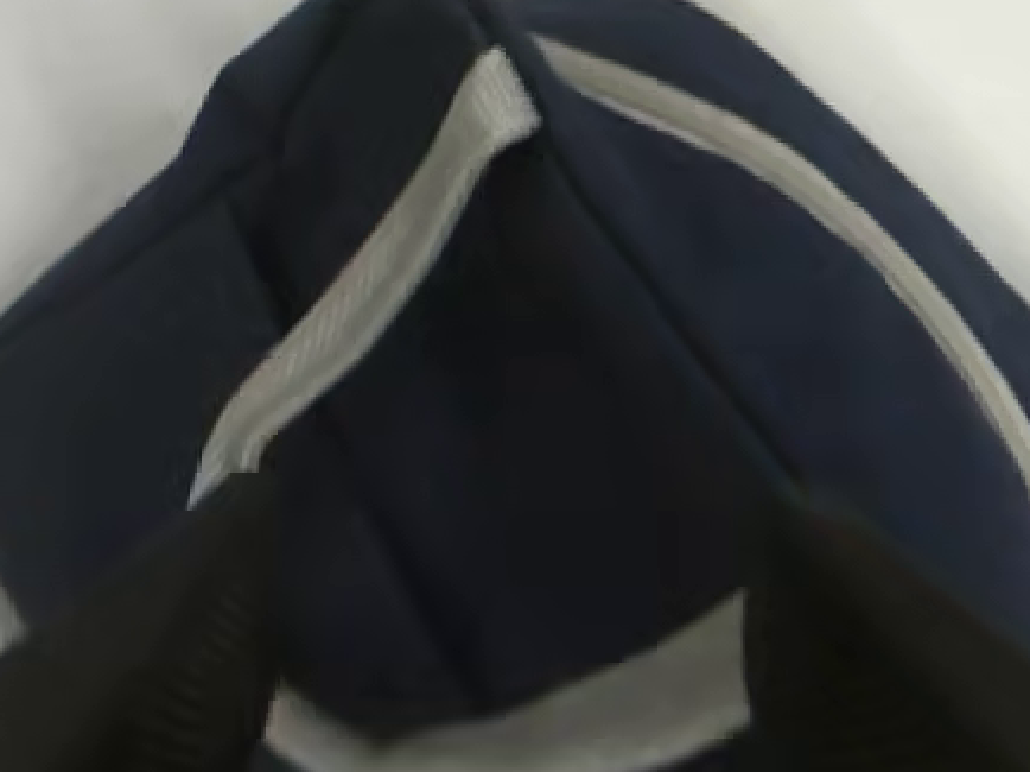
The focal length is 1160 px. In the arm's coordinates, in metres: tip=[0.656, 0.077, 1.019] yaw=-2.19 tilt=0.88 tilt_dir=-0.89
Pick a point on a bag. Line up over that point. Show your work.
Bag: pixel (618, 381)
Spot straight below the gripper: (298, 739)
Offset right in the picture ≈ 0.043 m
Offset up in the picture ≈ 0.057 m
Picture right, in the arm's axes = (cos(yaw), sin(yaw)) = (cos(-2.19), sin(-2.19)) = (-0.580, -0.814)
Picture up, in the arm's axes = (-sin(yaw), cos(yaw)) = (0.814, -0.580)
Move = offset right × picture right + offset up × picture up = 0.043 × (-0.580, -0.814) + 0.057 × (0.814, -0.580) = (0.021, -0.068) m
Goal = tip + move = (0.656, 0.077) + (0.021, -0.068) = (0.677, 0.009) m
Distance to move = √(0.021² + (-0.068)²) = 0.071 m
Lined up already (within 0.02 m)? 0.071 ≥ 0.02, so no
